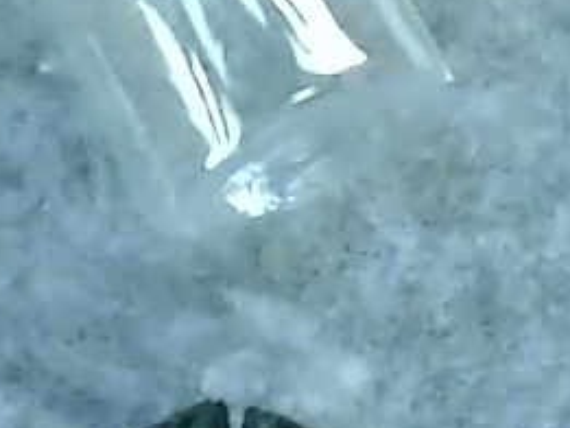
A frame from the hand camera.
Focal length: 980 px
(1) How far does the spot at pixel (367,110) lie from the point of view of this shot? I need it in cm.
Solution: 14.4 cm
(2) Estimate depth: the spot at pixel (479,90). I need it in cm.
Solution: 14.3 cm
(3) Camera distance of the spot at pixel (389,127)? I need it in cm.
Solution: 14.3 cm
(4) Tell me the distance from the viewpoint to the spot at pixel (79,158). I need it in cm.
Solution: 14.7 cm
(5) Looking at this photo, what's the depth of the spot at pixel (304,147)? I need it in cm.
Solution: 14.4 cm
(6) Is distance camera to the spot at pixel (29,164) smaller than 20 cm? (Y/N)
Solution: Y
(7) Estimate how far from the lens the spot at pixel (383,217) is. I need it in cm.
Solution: 14.1 cm
